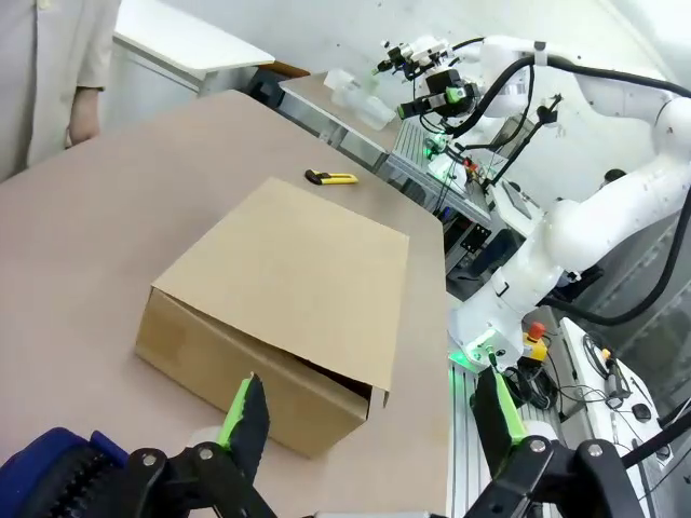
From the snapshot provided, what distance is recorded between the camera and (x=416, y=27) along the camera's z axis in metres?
2.61

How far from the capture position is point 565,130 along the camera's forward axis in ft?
9.36

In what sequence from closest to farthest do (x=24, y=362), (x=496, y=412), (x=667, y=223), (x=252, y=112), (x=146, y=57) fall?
(x=496, y=412) < (x=24, y=362) < (x=252, y=112) < (x=146, y=57) < (x=667, y=223)

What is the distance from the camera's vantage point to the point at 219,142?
716 millimetres

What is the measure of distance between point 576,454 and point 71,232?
49.2 cm

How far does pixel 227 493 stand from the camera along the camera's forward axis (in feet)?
0.29

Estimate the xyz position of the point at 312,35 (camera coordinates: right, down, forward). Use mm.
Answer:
(-259, -1819, 2725)

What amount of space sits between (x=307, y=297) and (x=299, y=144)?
646mm

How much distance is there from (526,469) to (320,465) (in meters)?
0.26

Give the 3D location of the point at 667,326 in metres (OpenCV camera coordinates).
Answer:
(2.471, 0.471, 2.246)

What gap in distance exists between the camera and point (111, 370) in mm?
291

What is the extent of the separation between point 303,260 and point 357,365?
0.412 feet

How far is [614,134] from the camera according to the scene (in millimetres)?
2778

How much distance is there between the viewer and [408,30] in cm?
263.7

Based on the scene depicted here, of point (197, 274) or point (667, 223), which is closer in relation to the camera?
point (197, 274)

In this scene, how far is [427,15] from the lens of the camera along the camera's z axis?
255.1cm

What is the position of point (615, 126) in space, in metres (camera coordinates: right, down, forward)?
(2.403, -1.228, 2.739)

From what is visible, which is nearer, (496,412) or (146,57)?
(496,412)

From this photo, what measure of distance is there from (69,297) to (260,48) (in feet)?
10.16

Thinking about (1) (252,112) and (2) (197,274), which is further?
(1) (252,112)

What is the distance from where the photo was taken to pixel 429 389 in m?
0.45

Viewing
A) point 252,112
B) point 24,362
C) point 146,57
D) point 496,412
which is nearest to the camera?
point 496,412

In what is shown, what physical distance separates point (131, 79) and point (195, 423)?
131.5 cm
